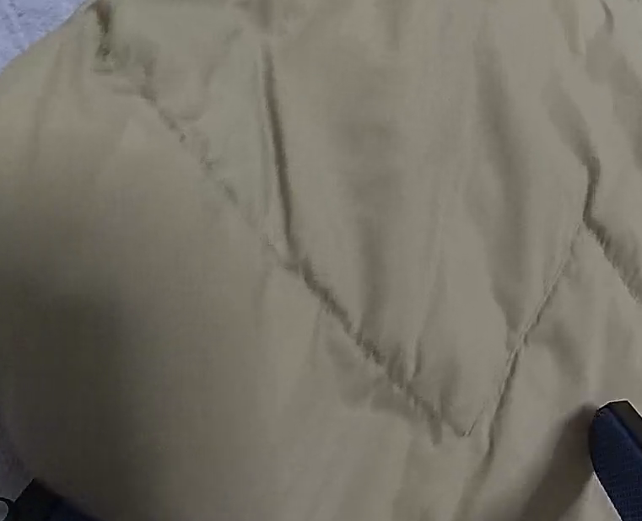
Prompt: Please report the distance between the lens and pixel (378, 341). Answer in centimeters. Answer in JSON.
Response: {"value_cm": 9.1}

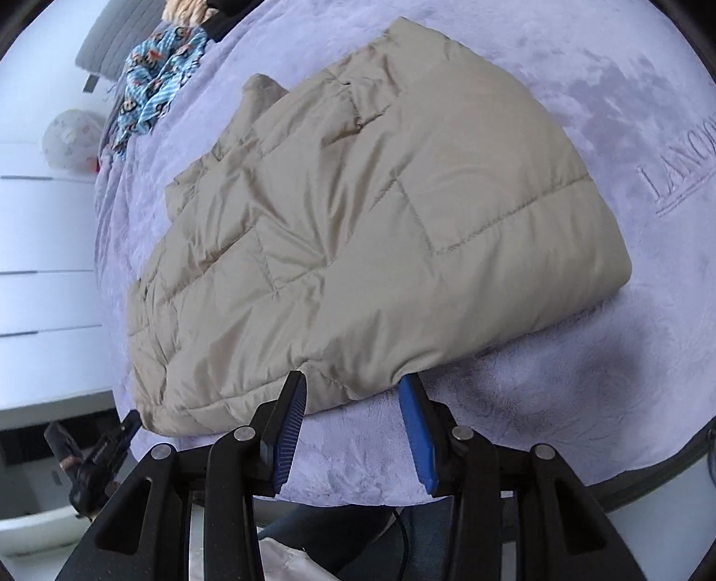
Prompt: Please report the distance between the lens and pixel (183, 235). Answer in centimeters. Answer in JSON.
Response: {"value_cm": 25.2}

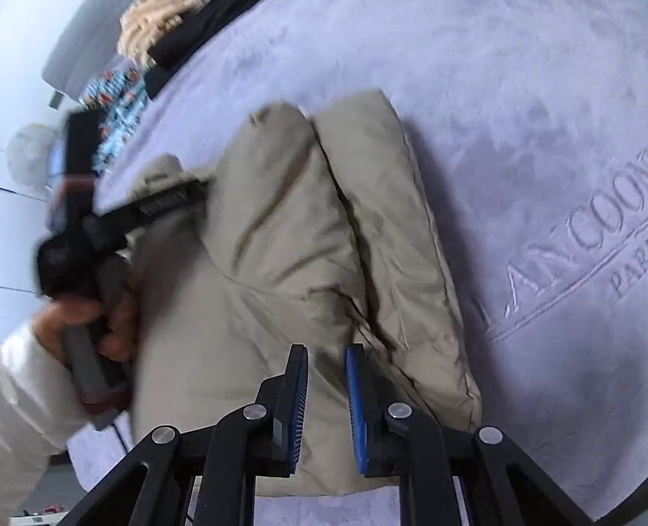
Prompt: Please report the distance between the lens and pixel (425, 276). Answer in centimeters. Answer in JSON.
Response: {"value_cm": 13.8}

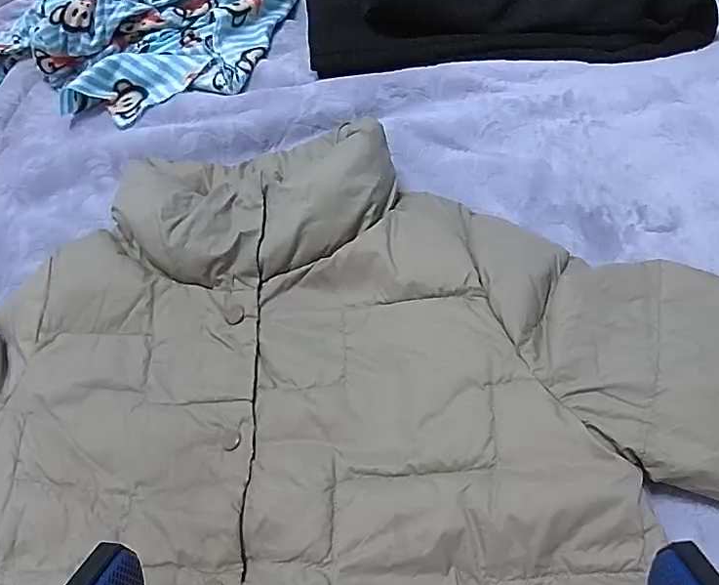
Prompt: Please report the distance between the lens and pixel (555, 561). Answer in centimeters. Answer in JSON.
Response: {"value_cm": 30.2}

